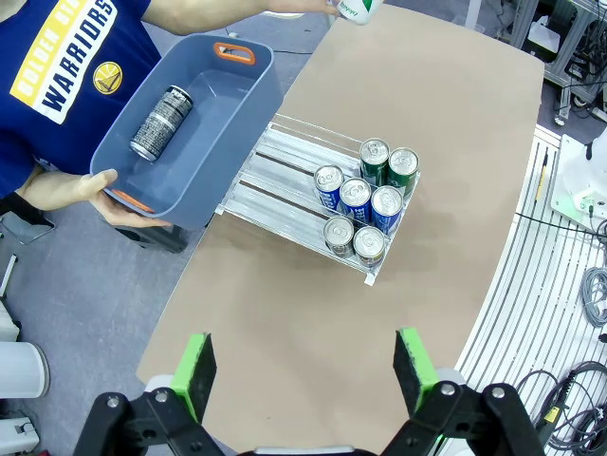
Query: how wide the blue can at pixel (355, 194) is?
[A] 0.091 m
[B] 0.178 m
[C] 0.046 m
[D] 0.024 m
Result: C
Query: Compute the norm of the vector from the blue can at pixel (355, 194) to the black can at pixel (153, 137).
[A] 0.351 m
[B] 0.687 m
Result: A
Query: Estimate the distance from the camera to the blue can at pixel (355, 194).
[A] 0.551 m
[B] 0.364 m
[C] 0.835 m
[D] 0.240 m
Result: A
